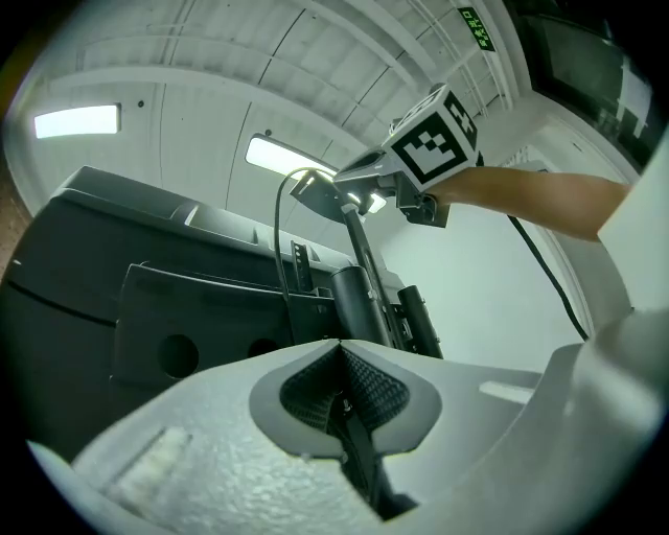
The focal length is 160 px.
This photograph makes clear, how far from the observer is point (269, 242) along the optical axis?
300mm

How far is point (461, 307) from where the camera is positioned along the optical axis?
1067 millimetres

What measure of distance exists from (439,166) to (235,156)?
1.535 meters

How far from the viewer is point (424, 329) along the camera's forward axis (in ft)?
0.936

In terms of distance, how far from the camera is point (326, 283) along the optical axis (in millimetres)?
334

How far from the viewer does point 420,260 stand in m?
1.435

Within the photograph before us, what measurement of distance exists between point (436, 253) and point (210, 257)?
1574 millimetres

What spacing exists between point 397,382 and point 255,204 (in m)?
1.807

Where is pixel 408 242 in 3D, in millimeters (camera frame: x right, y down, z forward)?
(762, -225, 1571)

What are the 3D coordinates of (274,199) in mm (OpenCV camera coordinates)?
(-641, -678, 1503)

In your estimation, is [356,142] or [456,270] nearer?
[356,142]

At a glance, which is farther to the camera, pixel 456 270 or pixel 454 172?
pixel 456 270

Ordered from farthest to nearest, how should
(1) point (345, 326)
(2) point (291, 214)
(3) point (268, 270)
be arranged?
(2) point (291, 214) > (3) point (268, 270) > (1) point (345, 326)

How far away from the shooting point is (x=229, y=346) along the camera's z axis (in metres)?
0.096

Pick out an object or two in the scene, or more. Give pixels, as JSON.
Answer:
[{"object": "cable", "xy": [276, 235]}]

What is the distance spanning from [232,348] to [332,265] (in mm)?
329

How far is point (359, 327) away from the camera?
15.5 centimetres

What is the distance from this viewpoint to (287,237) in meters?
0.364
